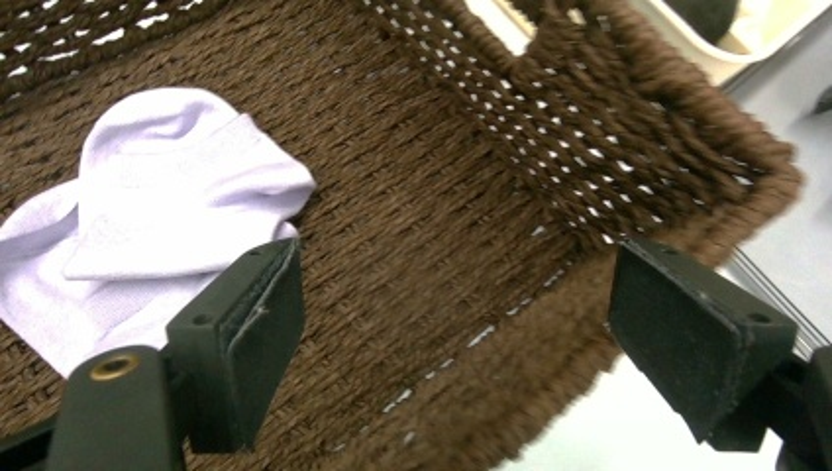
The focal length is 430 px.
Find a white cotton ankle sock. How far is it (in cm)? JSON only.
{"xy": [185, 191], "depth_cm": 20.0}
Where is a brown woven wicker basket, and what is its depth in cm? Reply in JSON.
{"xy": [495, 159], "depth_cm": 23.6}
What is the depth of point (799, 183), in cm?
11.5
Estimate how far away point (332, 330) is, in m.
0.203
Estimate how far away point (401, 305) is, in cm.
20.9
